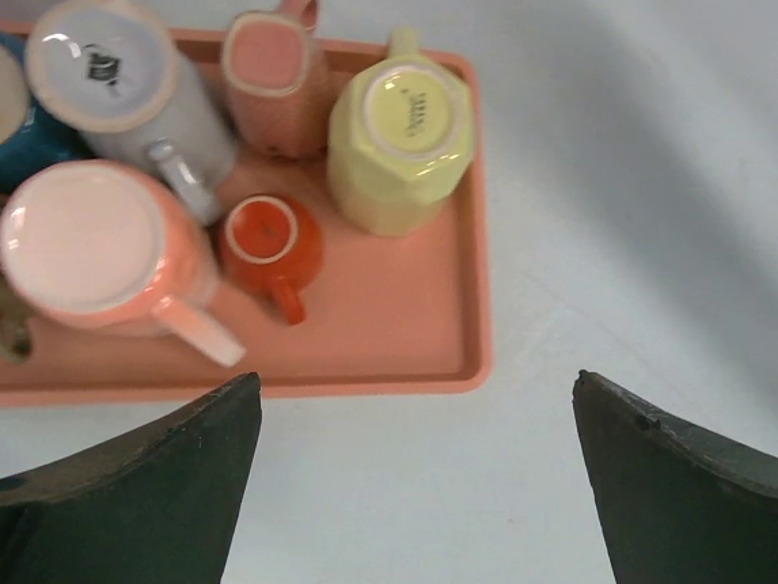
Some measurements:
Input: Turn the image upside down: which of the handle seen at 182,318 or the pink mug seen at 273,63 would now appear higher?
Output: the handle
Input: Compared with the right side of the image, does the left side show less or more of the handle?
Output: more
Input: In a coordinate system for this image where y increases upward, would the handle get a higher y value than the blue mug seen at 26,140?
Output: no
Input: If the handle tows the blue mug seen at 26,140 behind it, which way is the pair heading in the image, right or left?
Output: right
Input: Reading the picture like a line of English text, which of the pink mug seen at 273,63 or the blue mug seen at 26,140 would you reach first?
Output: the blue mug
